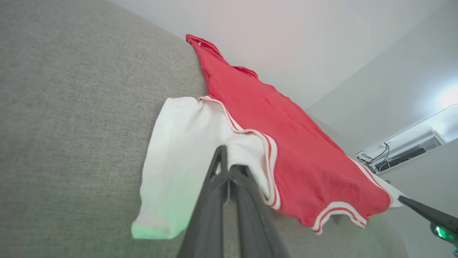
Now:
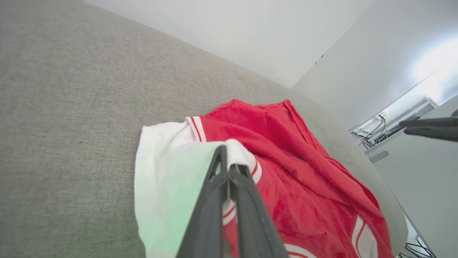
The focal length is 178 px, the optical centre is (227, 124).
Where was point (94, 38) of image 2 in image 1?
[125, 52]
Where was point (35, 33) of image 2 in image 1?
[61, 42]
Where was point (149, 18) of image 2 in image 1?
[176, 26]
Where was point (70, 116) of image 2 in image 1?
[97, 158]
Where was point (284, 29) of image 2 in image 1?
[309, 52]
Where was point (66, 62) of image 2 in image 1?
[94, 83]
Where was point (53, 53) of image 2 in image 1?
[80, 70]
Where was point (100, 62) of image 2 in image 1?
[132, 83]
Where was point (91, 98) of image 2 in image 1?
[121, 132]
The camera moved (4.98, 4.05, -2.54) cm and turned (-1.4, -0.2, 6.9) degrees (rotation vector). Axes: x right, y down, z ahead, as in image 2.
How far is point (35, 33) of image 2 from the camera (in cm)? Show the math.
Same point in image 1: (61, 42)
Lens distortion: too large to triangulate
Depth ≈ 19.4 cm
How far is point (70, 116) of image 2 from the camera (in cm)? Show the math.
Same point in image 1: (97, 158)
Lens distortion: too large to triangulate
Depth ≈ 15.8 cm
